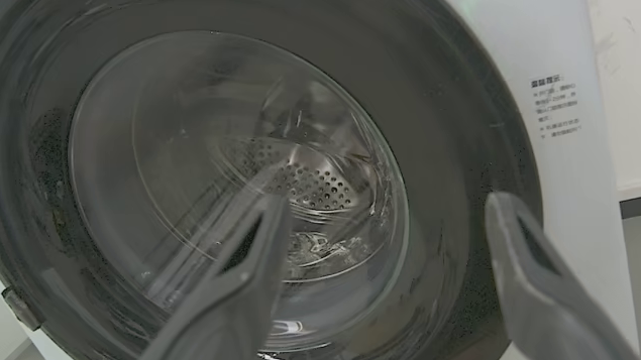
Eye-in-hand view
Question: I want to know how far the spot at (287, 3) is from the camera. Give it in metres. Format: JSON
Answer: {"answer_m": 0.338}

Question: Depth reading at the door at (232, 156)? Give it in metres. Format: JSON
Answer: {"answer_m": 0.481}

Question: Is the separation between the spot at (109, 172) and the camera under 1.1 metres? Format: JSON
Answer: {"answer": true}

